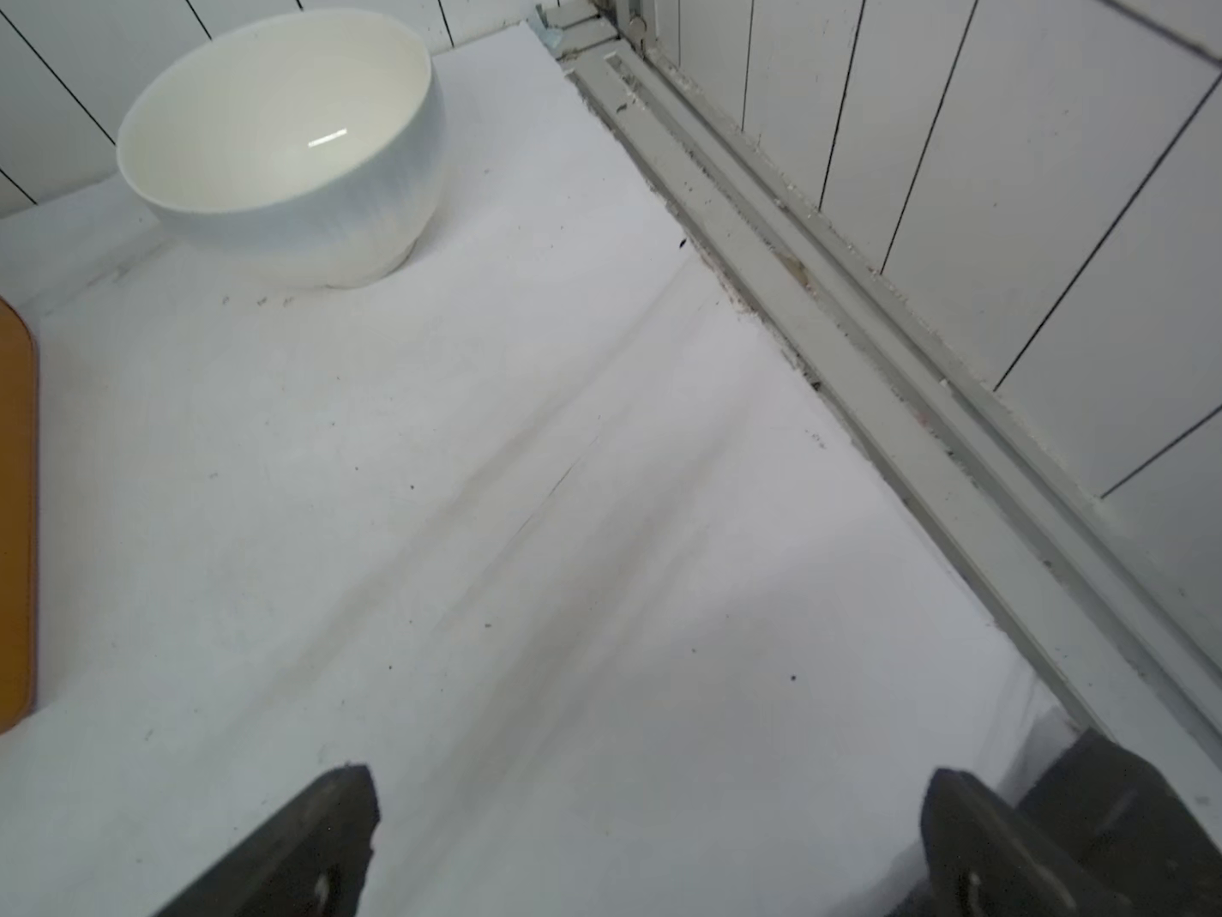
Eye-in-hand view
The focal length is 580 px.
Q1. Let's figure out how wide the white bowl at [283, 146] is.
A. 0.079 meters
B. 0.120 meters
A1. B.

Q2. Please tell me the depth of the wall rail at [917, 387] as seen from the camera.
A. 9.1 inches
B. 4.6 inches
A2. A.

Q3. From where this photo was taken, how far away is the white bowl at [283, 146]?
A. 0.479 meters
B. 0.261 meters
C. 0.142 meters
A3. B.

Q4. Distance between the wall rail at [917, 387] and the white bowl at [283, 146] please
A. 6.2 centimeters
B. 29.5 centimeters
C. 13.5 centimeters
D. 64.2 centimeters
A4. B.

